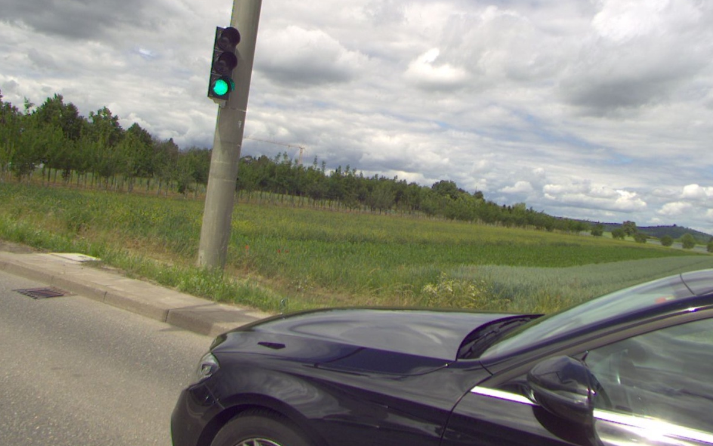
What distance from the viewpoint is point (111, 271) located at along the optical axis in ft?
25.8

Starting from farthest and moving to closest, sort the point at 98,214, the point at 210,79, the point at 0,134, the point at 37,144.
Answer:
1. the point at 37,144
2. the point at 0,134
3. the point at 98,214
4. the point at 210,79

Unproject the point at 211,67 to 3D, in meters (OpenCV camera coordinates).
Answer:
(-1.76, -1.81, 7.04)

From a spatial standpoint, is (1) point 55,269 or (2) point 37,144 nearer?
(1) point 55,269

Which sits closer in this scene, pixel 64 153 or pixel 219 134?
pixel 219 134

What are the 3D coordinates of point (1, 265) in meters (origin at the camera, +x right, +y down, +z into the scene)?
(-4.59, 0.53, 7.57)

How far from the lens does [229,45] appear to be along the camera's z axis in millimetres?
7179

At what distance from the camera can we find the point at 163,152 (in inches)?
2350

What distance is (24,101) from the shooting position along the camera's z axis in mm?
42648

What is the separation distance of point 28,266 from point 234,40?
12.4ft

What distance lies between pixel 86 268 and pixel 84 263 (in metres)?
0.40

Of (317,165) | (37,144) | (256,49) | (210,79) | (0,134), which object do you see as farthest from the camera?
(317,165)

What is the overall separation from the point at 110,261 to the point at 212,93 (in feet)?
9.74

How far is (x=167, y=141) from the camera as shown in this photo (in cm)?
5943

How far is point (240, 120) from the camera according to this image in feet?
24.4

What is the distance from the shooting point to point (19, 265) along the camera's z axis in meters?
7.41

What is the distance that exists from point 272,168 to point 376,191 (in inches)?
622

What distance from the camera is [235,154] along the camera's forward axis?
747 centimetres

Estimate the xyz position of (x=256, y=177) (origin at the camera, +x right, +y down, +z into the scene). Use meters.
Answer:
(-10.65, -4.68, 61.91)

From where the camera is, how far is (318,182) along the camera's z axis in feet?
246

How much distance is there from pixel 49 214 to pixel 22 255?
1389cm

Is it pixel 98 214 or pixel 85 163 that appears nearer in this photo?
pixel 98 214

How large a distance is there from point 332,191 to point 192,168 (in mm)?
22340
